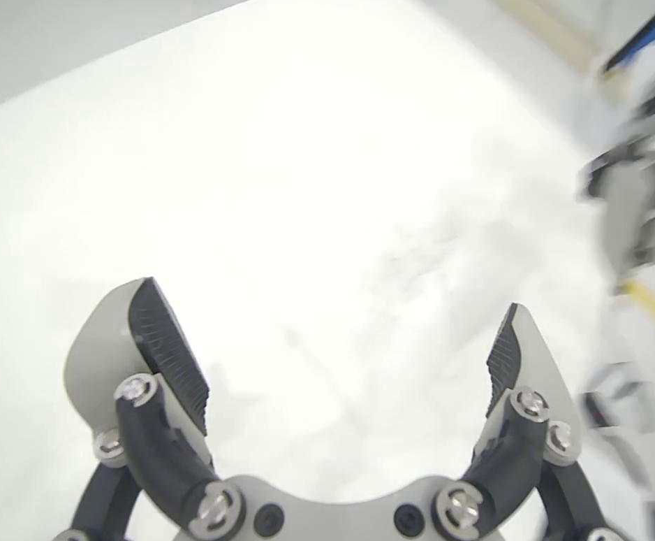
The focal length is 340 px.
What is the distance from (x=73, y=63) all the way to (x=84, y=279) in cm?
143.0

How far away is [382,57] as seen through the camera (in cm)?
45.4

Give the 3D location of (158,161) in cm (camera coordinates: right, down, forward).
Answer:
(-14.5, -9.3, 29.8)

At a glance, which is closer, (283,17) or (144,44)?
(144,44)

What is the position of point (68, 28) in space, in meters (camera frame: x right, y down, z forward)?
(-0.982, -0.915, 1.274)

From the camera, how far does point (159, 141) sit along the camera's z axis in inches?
12.03

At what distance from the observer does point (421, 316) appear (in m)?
0.316

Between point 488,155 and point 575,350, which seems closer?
point 575,350

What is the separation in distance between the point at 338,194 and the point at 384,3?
1.250ft

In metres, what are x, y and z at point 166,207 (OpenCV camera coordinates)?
(-0.133, -0.052, 0.284)

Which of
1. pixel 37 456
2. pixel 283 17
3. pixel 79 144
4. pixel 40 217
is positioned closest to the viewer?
pixel 37 456

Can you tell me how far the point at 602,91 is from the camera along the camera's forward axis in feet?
7.748

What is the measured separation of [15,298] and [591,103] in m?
3.182

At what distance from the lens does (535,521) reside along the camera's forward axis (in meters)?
0.276

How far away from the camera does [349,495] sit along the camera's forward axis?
0.785 feet

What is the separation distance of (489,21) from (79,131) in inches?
110.50

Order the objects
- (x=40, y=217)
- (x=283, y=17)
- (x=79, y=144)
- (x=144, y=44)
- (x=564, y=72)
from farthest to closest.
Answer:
1. (x=564, y=72)
2. (x=283, y=17)
3. (x=144, y=44)
4. (x=79, y=144)
5. (x=40, y=217)

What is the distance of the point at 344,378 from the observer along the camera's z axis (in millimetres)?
272

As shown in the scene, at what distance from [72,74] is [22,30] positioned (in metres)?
1.467

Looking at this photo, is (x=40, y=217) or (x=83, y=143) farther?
(x=83, y=143)

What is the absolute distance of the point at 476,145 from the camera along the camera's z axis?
444 millimetres

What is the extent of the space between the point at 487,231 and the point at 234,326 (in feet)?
0.996

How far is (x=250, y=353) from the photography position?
0.848ft
